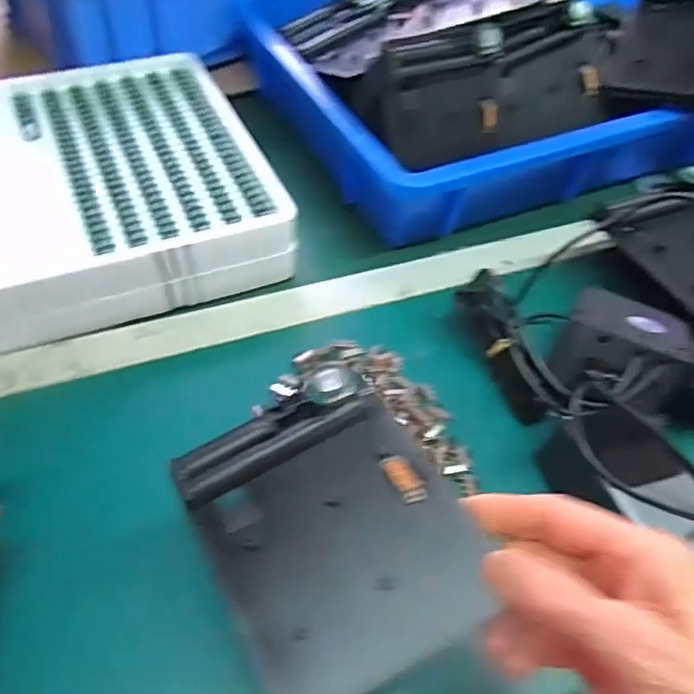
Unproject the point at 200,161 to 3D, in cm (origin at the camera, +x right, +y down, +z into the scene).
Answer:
(-13.0, -15.5, 50.6)

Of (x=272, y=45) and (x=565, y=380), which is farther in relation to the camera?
(x=272, y=45)

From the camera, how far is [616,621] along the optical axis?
19.1 cm

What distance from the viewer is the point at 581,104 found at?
0.584m

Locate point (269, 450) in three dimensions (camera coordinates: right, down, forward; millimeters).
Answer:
(-38, 50, 264)

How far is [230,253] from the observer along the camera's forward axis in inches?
17.66

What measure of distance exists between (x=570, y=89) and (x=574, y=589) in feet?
1.628

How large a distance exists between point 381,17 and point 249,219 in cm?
28.5

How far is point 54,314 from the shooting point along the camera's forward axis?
396 mm

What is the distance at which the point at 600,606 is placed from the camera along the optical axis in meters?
0.196

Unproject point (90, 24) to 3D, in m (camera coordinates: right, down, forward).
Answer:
(-0.259, -0.314, 0.590)

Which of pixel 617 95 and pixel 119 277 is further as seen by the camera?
pixel 617 95

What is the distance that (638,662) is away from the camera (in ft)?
0.599

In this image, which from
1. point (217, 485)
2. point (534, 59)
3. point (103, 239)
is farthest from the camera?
point (534, 59)

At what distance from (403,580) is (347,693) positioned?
50mm

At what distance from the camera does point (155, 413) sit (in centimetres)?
39.7

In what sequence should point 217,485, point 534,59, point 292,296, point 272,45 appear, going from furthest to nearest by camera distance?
point 272,45, point 534,59, point 292,296, point 217,485

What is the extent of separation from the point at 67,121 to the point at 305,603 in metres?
0.497

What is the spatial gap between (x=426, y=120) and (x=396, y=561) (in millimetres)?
386

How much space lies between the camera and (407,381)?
16.50 inches

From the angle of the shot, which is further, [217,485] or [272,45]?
[272,45]

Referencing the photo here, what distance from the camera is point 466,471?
0.371 meters

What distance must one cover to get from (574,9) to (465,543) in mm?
489
